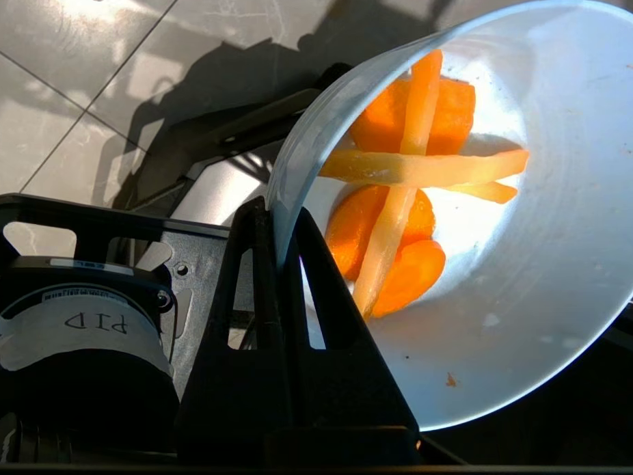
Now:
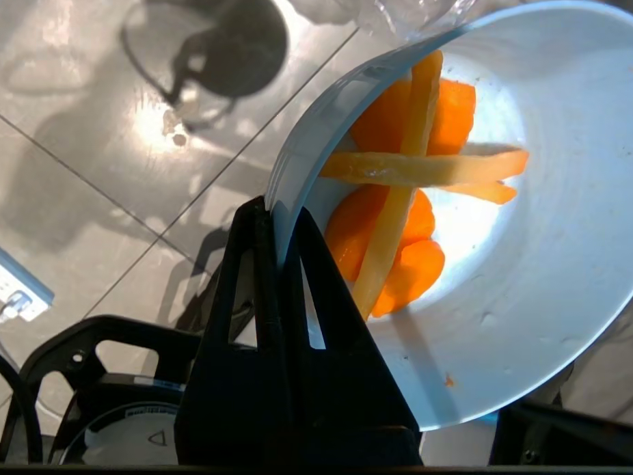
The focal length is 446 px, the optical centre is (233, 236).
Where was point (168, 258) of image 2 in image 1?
[97, 134]
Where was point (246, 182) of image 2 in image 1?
[178, 48]
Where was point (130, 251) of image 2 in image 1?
[54, 128]
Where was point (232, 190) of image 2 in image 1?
[161, 57]
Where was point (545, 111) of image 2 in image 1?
moved
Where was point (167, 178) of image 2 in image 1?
[86, 41]
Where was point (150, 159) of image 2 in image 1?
[64, 18]
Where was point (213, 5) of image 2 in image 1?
out of view
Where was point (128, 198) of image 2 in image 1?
[44, 67]
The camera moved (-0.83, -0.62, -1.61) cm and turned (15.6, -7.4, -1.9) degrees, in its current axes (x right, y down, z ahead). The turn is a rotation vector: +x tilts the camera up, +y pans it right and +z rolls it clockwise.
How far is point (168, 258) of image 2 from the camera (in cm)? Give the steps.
Same point in image 1: (97, 134)
Lens distortion: small
Without the rotation = (97, 134) rotated by (-15.6, 7.4, 1.9) degrees = (162, 255)
Parallax in x = 162 - 168 = -6 px, too small to triangulate
Estimated depth ≈ 73.7 cm
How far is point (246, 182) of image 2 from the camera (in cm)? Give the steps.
Same point in image 1: (178, 48)
Lens distortion: small
Without the rotation = (178, 48) rotated by (-15.6, 7.4, 1.9) degrees = (242, 179)
Parallax in x = 242 - 246 = -4 px, too small to triangulate
Estimated depth ≈ 68.9 cm
